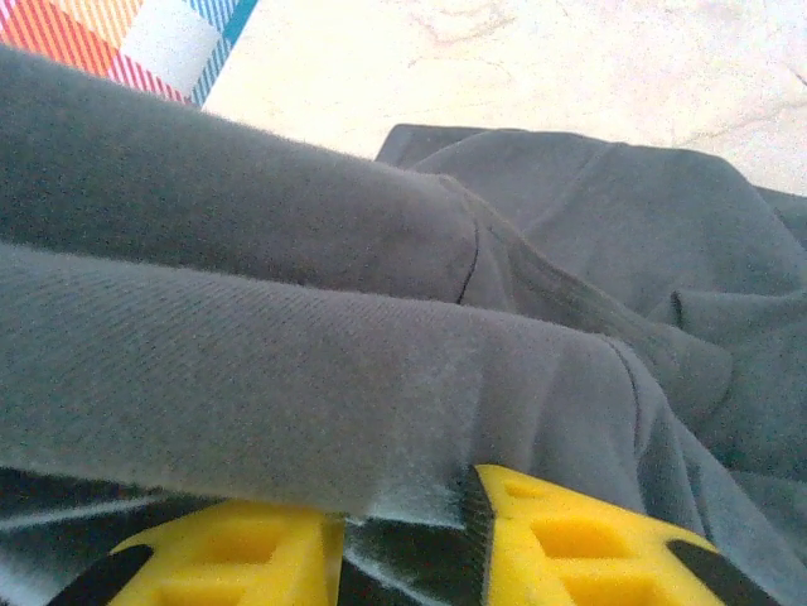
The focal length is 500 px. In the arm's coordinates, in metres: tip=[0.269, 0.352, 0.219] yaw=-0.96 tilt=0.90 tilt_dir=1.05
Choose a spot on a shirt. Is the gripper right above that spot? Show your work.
Shirt: pixel (315, 366)
Spot straight below the gripper: (405, 491)
Gap right in the picture ≈ 0.003 m
Gap up in the picture ≈ 0.017 m
Picture right, in the arm's axes = (cos(yaw), sin(yaw)) = (cos(-0.96), sin(-0.96)) = (0.574, -0.819)
Picture up, in the arm's axes = (-sin(yaw), cos(yaw)) = (0.819, 0.574)
Move = gap right · picture right + gap up · picture up = 0.003 · (0.574, -0.819) + 0.017 · (0.819, 0.574) = (0.016, 0.007) m
Target = tip + move = (0.269, 0.352) + (0.016, 0.007) = (0.285, 0.359) m
Length of the move = √(0.016² + 0.007²) = 0.017 m
Lined up (within 0.02 m)? 0.017 < 0.02, so yes
